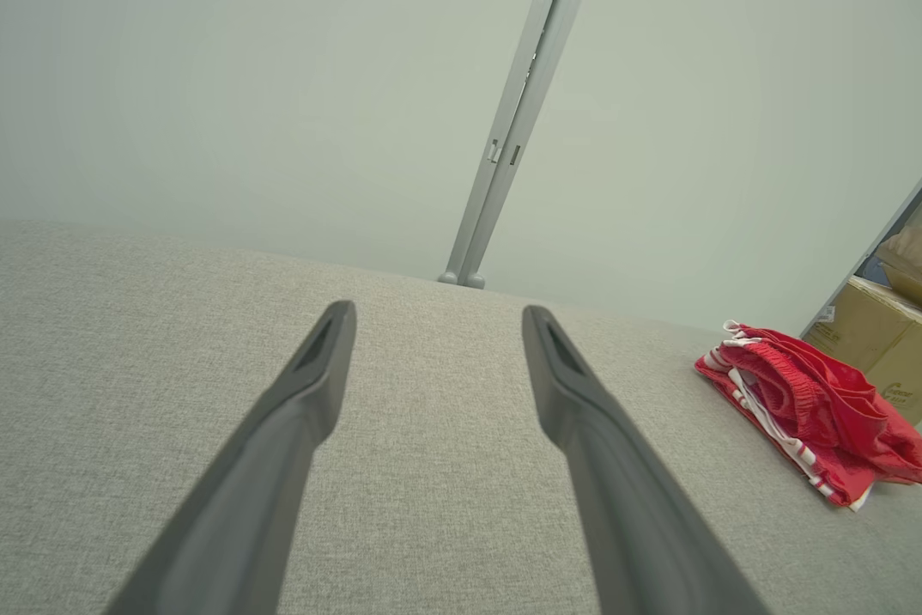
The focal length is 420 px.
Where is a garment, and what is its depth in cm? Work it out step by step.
Location: (809, 400)
Edges: (779, 448), (857, 370)
Size in pixels = sqrt((857 - 779)^2 + (448 - 370)^2) = 110 px
Actual size: about 9.1 cm
Distance = focal length * actual size / size in pixels = 420 * 9.1 / 110 = 34.7 cm
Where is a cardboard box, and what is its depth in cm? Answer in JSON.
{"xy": [889, 331], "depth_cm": 86.9}
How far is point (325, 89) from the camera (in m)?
0.575
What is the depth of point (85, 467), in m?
0.192
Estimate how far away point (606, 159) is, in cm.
71.4
